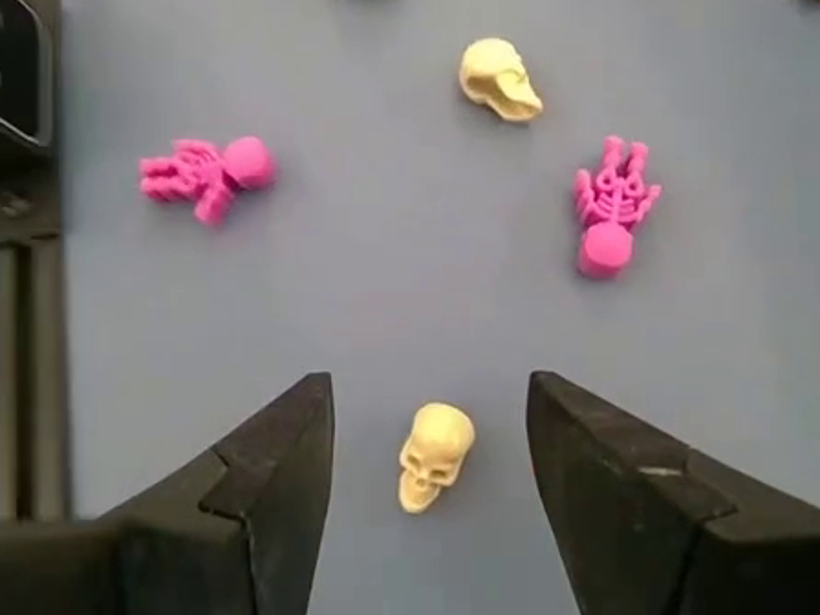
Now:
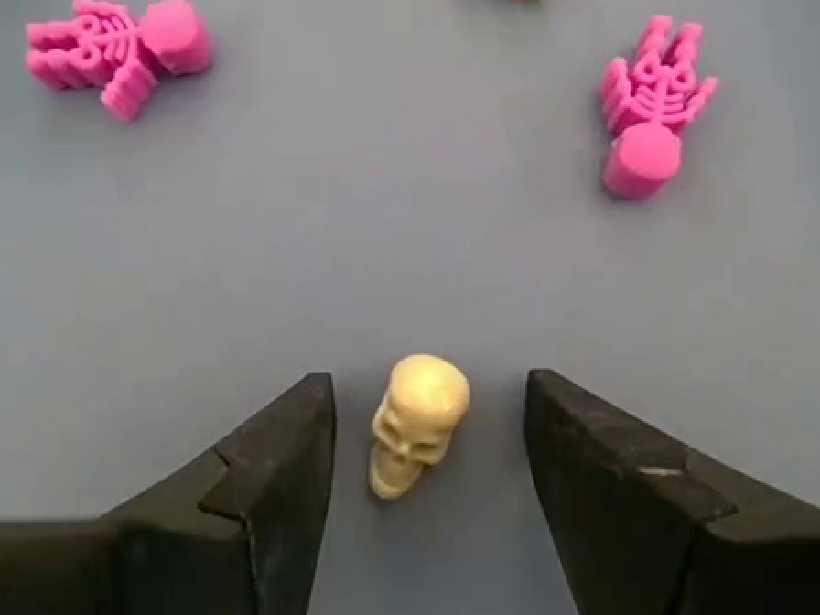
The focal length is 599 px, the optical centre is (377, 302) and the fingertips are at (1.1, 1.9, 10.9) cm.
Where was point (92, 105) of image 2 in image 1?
[188, 214]
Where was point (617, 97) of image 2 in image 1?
[584, 202]
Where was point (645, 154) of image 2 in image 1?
[603, 248]
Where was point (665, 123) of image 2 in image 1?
[620, 222]
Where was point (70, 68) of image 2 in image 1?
[172, 191]
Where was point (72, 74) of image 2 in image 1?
[174, 194]
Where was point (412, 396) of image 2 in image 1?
[430, 434]
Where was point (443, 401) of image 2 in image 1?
[453, 437]
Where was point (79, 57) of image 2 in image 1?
[179, 183]
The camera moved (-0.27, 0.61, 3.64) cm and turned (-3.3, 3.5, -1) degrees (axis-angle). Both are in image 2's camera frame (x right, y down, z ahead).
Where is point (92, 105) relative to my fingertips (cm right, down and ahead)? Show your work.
Match in image 1: (188, 214)
Lens distortion: small
Without the rotation = (188, 214) rotated by (3.3, -3.5, 1) degrees = (147, 172)
Shift in y = 172 − 105 = 67 px
Pixels from centre = 172 − 302 = -130 px
Depth = (focal length × move down − pixels from centre × move ahead) / shift = (599 × 0.61 − (-130) × 3.64) / 67 = (365.39 − (-473.2)) / 67 = 838.59 / 67 = 12.5 cm
Right of the camera = (x − centre x) × depth / focal length = (92 − 377) × 12.5 / 599 = -5.9 cm
Down from the camera = (y − centre y) × depth / focal length = (105 − 302) × 12.5 / 599 = -4.1 cm
From the fingertips = (right, down, depth) − fingertips = (-5.9, -4.1, 12.5) − (1.1, 1.9, 10.9) = (-7.0, -6.0, 1.6) cm
Between the fingers? no
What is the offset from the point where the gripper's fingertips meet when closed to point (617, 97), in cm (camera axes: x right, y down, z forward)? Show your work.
Match in image 1: (584, 202)
Lens distortion: small
Without the rotation = (584, 202) rotated by (3.3, -3.5, 1) degrees = (548, 172)
Shift in y = 172 − 97 = 75 px
Pixels from centre = 172 − 302 = -130 px
Depth = (focal length × move down − pixels from centre × move ahead) / shift = (599 × 0.61 − (-130) × 3.64) / 75 = (365.39 − (-473.2)) / 75 = 838.59 / 75 = 11.2 cm
Right of the camera = (x − centre x) × depth / focal length = (617 − 377) × 11.2 / 599 = 4.5 cm
Down from the camera = (y − centre y) × depth / focal length = (97 − 302) × 11.2 / 599 = -3.8 cm
From the fingertips = (right, down, depth) − fingertips = (4.5, -3.8, 11.2) − (1.1, 1.9, 10.9) = (3.4, -5.7, 0.3) cm
Between the fingers? no
